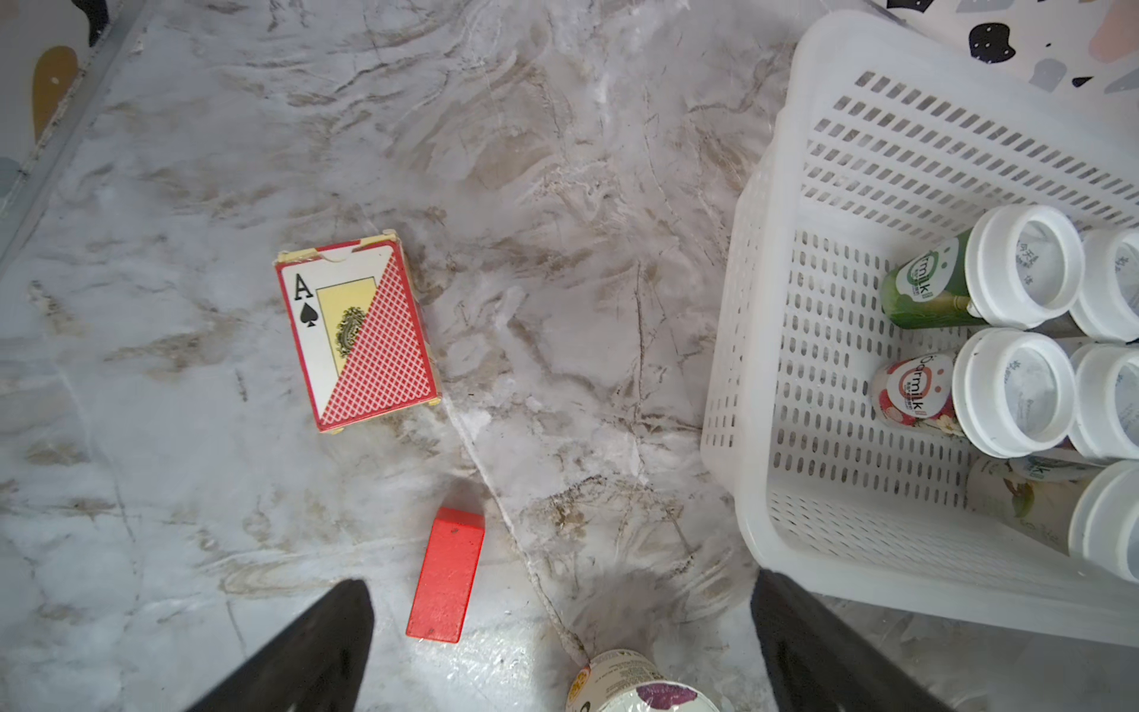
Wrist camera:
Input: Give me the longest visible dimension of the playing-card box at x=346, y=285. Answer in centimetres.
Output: Maybe 9.2 centimetres.
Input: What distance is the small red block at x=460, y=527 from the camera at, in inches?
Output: It's 8.4 inches away.
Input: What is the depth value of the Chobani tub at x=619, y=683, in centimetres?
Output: It's roughly 21.1 centimetres from the lens.
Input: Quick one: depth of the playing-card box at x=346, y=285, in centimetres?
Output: Roughly 22.0 centimetres from the viewpoint.
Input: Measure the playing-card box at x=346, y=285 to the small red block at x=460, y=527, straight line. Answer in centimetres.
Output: That's roughly 13.9 centimetres.
